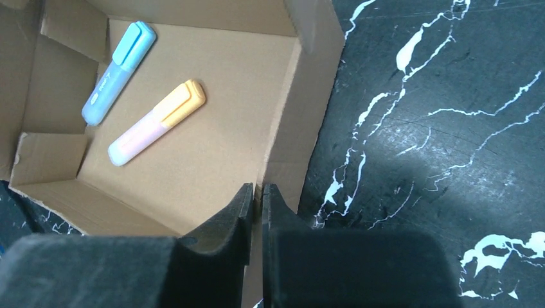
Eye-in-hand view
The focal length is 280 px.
Measuring distance in pixels from the image's bottom edge, which of the pink highlighter at (x=182, y=102) or the pale blue highlighter at (x=137, y=41) is closer?
A) the pink highlighter
B) the pale blue highlighter
Answer:
A) the pink highlighter
Sorting by position in the frame with the highest in the image listed first, which of the pale blue highlighter at (x=137, y=41) or the pink highlighter at (x=182, y=102) comes first?
A) the pink highlighter
B) the pale blue highlighter
Answer:
B) the pale blue highlighter
